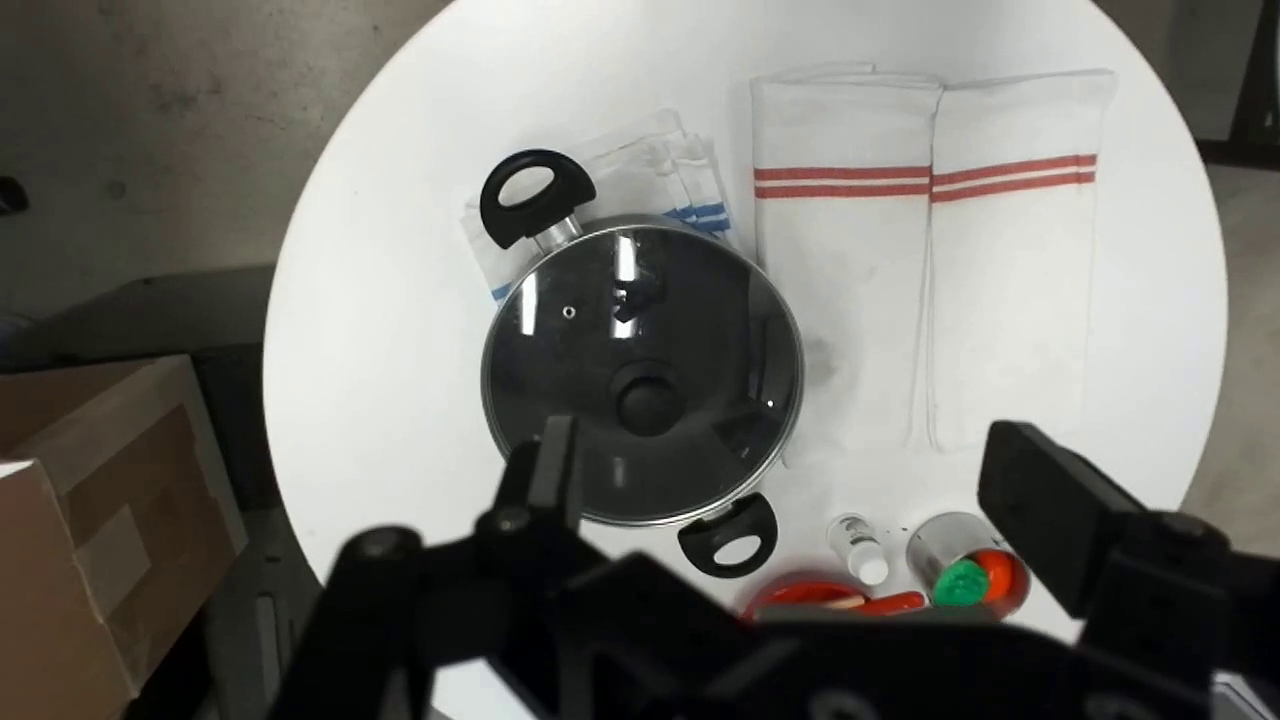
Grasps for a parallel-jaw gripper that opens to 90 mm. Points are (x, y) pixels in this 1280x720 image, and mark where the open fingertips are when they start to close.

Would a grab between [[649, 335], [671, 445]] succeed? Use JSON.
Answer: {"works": true}

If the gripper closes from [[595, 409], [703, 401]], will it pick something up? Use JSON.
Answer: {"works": true}

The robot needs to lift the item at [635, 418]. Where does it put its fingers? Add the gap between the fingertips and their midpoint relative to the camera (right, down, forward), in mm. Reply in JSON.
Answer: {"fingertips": [[593, 380], [703, 401]], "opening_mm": 82, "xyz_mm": [5, 21, 538]}

